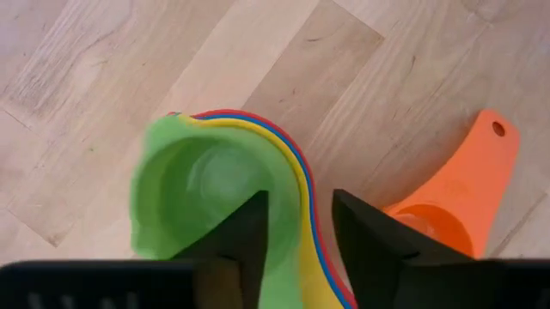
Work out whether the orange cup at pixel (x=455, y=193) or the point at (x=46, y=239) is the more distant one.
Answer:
point at (x=46, y=239)
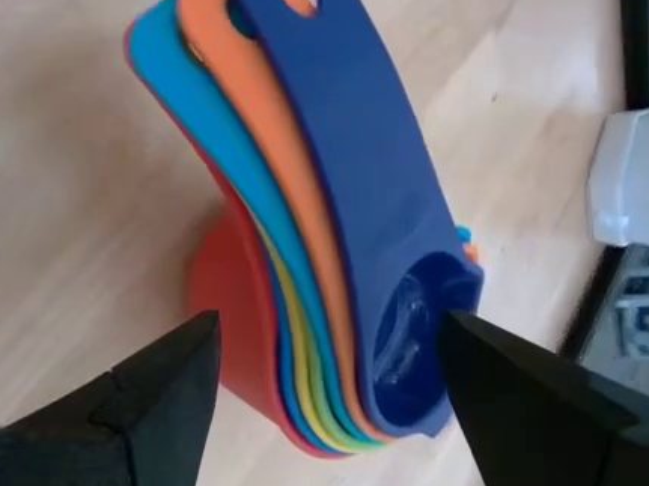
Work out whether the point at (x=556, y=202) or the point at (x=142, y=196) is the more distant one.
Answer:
point at (x=556, y=202)
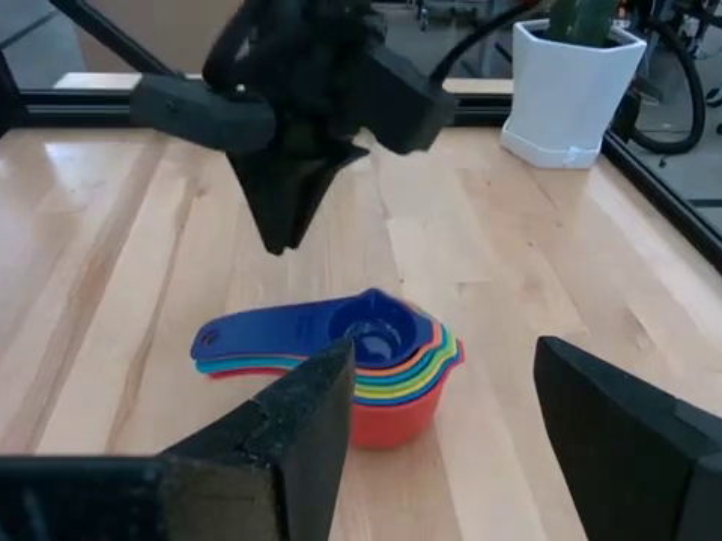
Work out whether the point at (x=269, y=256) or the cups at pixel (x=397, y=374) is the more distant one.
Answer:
point at (x=269, y=256)
